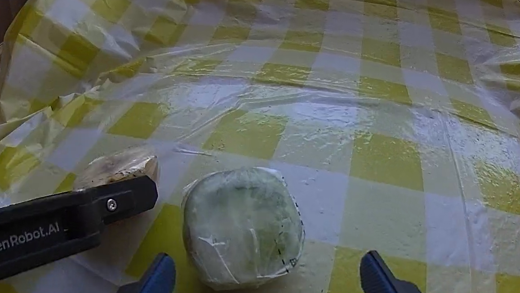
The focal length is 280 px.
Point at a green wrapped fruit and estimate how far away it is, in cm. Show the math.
Pixel: (245, 226)
Edges: (183, 238), (301, 219)
Apparent size = √((301 - 183)² + (238 - 219)²) = 120 px
Physical size ≈ 5.7 cm
Distance = focal length · physical size / apparent size = 280 · 5.7 / 120 = 13.3 cm
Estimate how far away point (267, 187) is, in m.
0.14
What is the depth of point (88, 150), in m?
0.22
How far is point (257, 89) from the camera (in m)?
0.27
